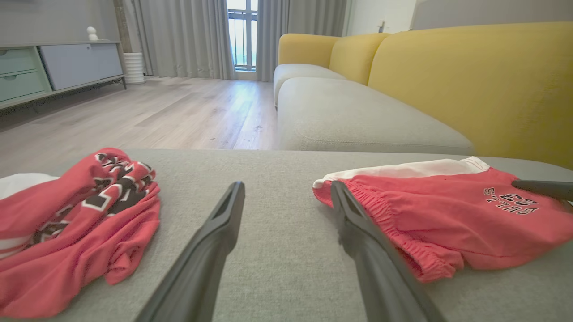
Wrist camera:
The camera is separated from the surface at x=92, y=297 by 152 millimeters.
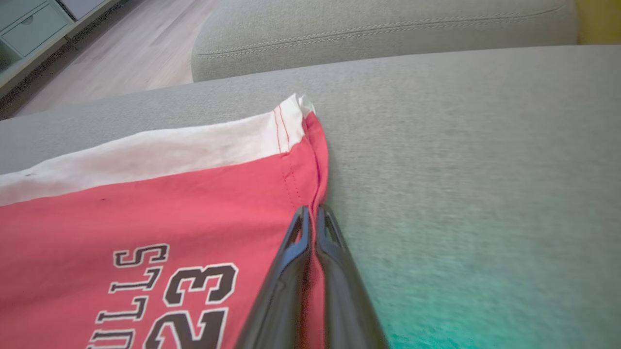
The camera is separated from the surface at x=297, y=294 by 67 millimeters.
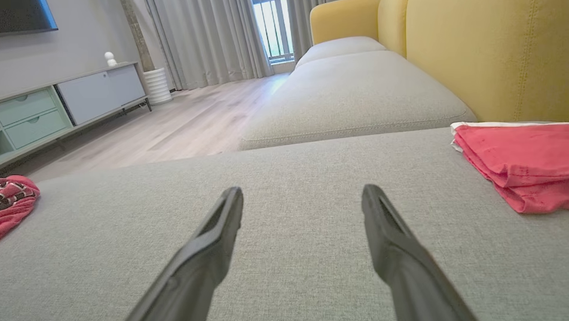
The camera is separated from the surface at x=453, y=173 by 315 millimeters.
